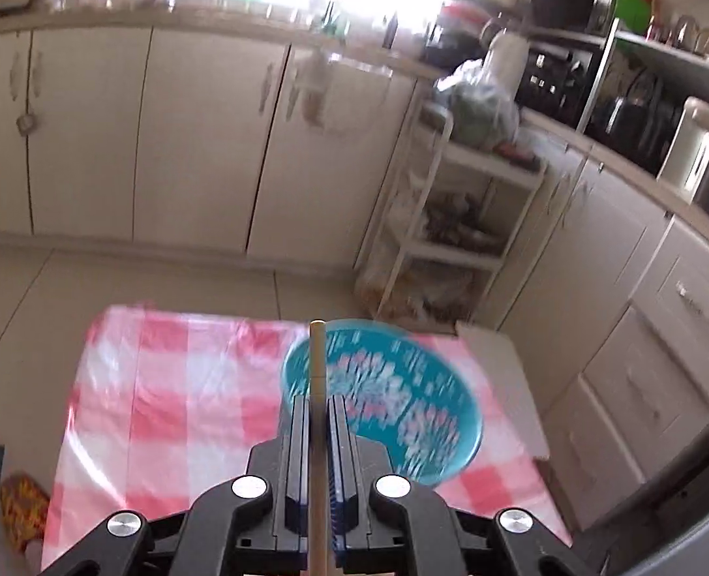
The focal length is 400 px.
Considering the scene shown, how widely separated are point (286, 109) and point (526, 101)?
0.883 metres

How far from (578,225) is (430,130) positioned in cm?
45.9

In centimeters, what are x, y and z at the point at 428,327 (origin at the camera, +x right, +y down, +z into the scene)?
(23.1, 11.9, 122.3)

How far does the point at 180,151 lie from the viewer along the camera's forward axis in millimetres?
998

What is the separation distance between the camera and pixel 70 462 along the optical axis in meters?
0.251

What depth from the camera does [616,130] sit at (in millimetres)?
971

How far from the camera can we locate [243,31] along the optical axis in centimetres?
85.6

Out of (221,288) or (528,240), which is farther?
(221,288)

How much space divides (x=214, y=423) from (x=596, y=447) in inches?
33.87

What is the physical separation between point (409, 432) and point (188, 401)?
21.5 cm

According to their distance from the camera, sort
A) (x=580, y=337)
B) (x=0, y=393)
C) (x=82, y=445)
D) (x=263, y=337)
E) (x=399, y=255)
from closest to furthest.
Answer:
(x=82, y=445), (x=263, y=337), (x=0, y=393), (x=580, y=337), (x=399, y=255)

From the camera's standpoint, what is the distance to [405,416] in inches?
11.83

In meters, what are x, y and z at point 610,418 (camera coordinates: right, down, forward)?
(0.601, 0.287, 0.754)

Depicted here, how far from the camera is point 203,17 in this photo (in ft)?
2.642

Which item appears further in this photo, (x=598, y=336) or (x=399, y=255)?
(x=399, y=255)

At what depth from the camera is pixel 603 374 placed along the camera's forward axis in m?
0.802

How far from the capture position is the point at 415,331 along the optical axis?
1.213m

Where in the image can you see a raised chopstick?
[318,509]
